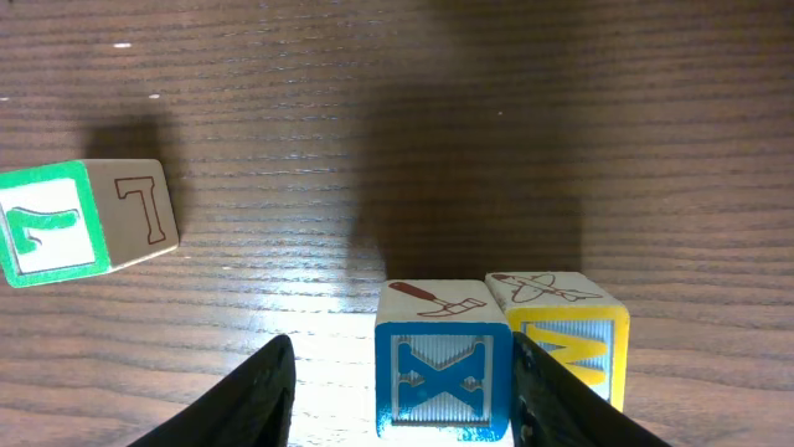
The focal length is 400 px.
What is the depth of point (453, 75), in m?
0.119
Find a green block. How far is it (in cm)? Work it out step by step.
Location: (53, 250)
Opposite edges: (38, 168), (58, 280)
Size in pixels = sqrt((58 - 38)^2 + (280 - 168)^2) = 114 px
Physical size ≈ 2.9 cm
Distance = focal length * physical size / size in pixels = 400 * 2.9 / 114 = 10.2 cm
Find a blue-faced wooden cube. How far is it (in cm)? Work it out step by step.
Location: (442, 329)
Opposite edges: (376, 360), (509, 360)
Size in pixels = 509 - 376 = 133 px
Physical size ≈ 3.0 cm
Distance = focal length * physical size / size in pixels = 400 * 3.0 / 133 = 9.0 cm
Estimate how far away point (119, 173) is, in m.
0.109
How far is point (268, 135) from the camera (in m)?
0.125
